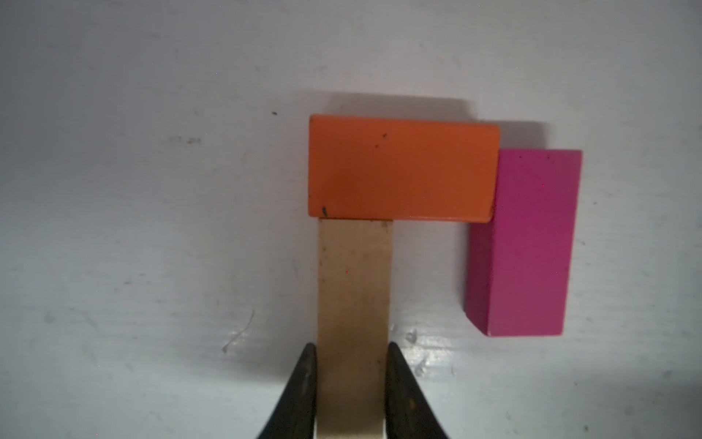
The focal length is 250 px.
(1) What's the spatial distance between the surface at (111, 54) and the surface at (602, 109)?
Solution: 17.2 centimetres.
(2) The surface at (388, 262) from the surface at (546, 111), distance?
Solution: 7.7 centimetres.
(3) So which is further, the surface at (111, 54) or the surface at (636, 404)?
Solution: The surface at (636, 404).
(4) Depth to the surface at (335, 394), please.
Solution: 8.6 centimetres.
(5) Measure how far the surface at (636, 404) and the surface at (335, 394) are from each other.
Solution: 13.1 centimetres.
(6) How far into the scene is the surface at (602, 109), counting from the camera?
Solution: 8.9 centimetres.
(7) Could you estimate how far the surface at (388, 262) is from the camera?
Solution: 8.2 centimetres.
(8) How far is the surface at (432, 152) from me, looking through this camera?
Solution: 7.7 centimetres.
